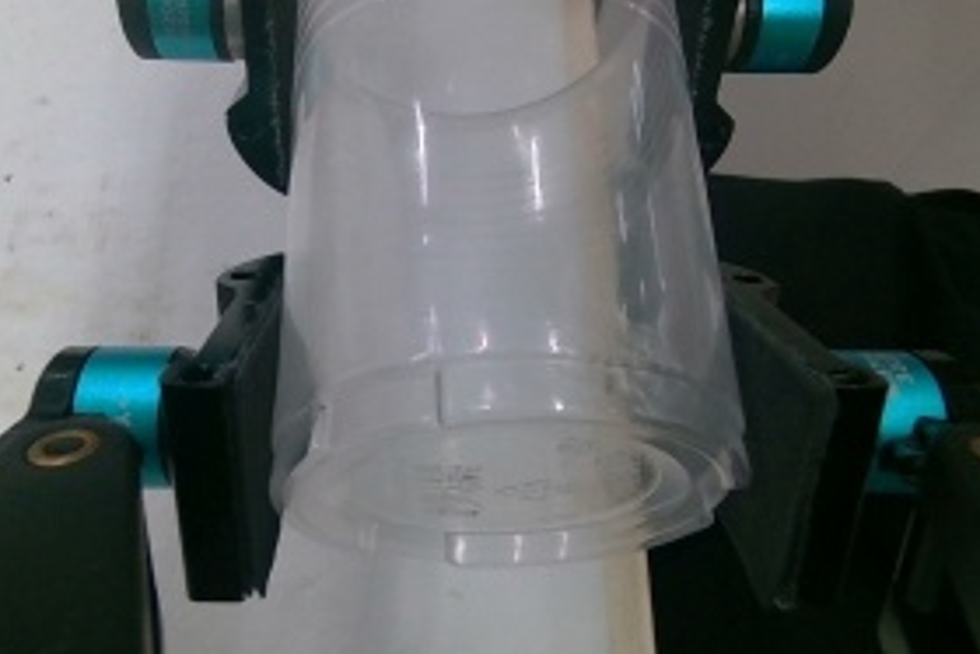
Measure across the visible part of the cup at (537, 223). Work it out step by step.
Real size ≈ 5.0 cm
Endpoints: (292, 223), (705, 223)
Size in pixels = 705 - 292 = 413 px
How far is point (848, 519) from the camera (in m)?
0.078
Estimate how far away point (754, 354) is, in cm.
8.6
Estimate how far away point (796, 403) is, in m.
0.078
